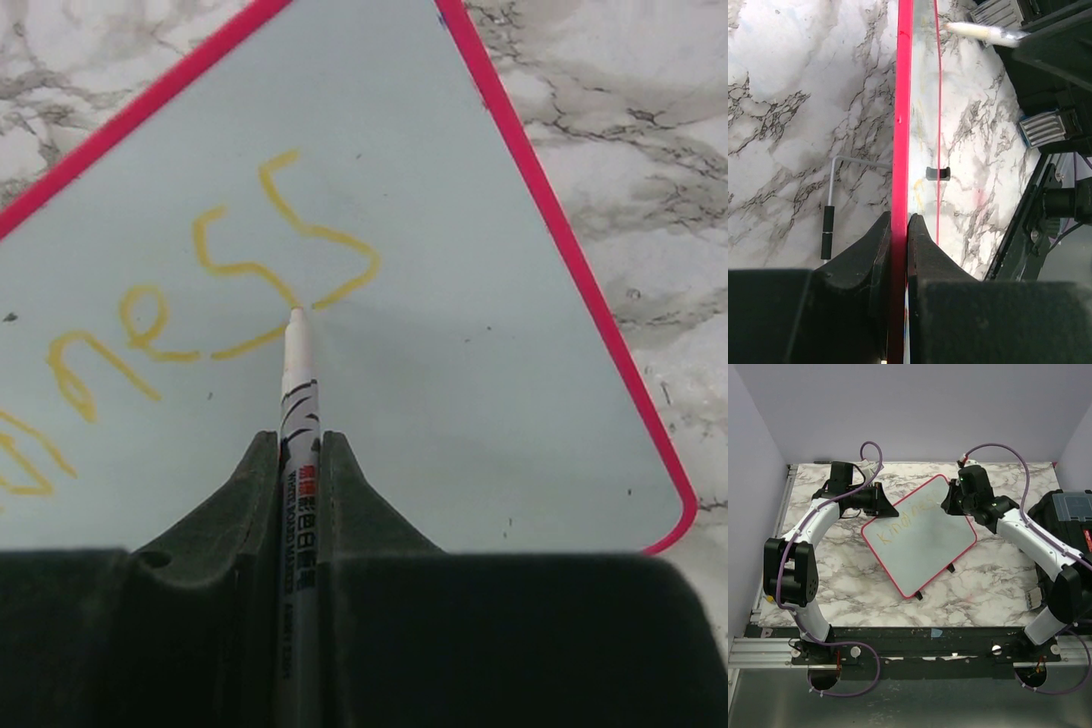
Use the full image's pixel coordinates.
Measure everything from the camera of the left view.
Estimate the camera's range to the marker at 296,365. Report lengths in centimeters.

~16.1 centimeters

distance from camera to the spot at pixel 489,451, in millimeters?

~238 millimeters

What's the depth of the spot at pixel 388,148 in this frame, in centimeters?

~17.3 centimeters

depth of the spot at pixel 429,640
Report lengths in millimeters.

~33 millimeters

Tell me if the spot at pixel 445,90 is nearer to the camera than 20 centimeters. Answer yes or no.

yes

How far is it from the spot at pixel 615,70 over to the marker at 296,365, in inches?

~10.5 inches

